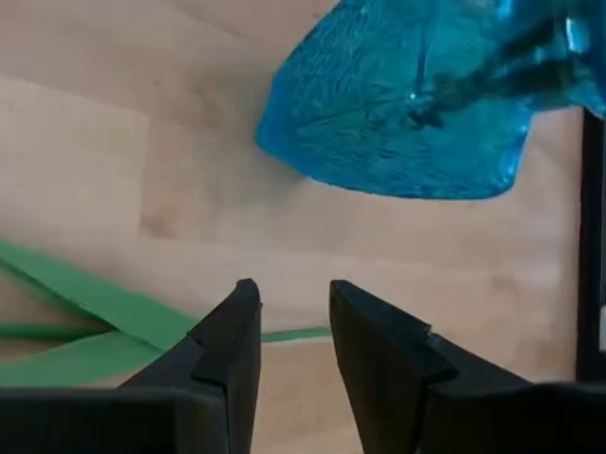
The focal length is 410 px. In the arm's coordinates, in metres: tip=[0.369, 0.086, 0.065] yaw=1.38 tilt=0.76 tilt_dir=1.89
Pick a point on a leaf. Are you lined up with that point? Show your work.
Leaf: at (123, 308)
Going straight down, the gripper lands at: (166, 277)
Error right in the picture ≈ -0.020 m
Error up in the picture ≈ -0.009 m
Picture right, in the arm's axes = (cos(yaw), sin(yaw)) = (cos(1.38), sin(1.38)) = (0.190, 0.982)
Picture up, in the arm's axes = (-sin(yaw), cos(yaw)) = (-0.982, 0.190)
Move = error right × picture right + error up × picture up = -0.020 × (0.190, 0.982) + (-0.009) × (-0.982, 0.190) = (0.005, -0.021) m
New position = tip + move = (0.369, 0.086) + (0.005, -0.021) = (0.374, 0.065) m
Length of the move = √(0.005² + (-0.021)²) = 0.022 m
Lined up (within 0.02 m)? 0.022 ≥ 0.02, so no
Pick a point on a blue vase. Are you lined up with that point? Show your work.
Blue vase: at (415, 82)
Going straight down, the gripper lands at: (166, 277)
Error right in the picture ≈ 0.040 m
Error up in the picture ≈ 0.064 m
Picture right, in the arm's axes = (cos(yaw), sin(yaw)) = (cos(1.38), sin(1.38)) = (0.190, 0.982)
Picture up, in the arm's axes = (-sin(yaw), cos(yaw)) = (-0.982, 0.190)
Move = error right × picture right + error up × picture up = 0.040 × (0.190, 0.982) + 0.064 × (-0.982, 0.190) = (-0.055, 0.051) m
New position = tip + move = (0.369, 0.086) + (-0.055, 0.051) = (0.314, 0.137) m
Length of the move = √((-0.055)² + 0.051²) = 0.075 m
Lined up (within 0.02 m)? 0.075 ≥ 0.02, so no
